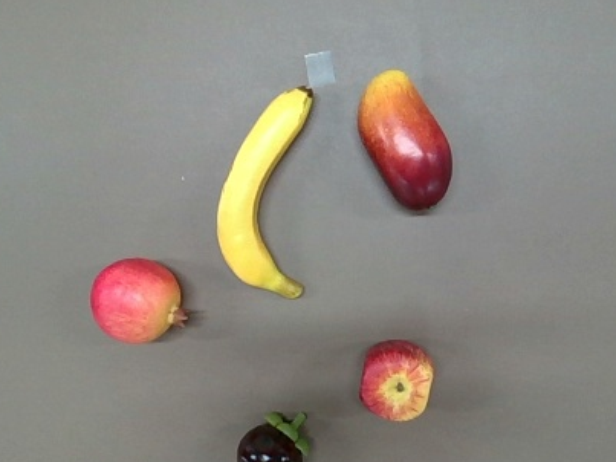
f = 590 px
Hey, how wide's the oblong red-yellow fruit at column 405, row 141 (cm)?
6.3 cm

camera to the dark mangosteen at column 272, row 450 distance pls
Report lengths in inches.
21.2 in

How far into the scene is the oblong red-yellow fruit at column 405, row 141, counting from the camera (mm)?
487 mm

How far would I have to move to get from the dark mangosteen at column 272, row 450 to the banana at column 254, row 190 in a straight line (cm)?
23.5 cm

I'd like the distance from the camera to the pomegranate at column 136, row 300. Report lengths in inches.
20.1 in

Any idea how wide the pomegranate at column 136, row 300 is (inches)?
3.1 in

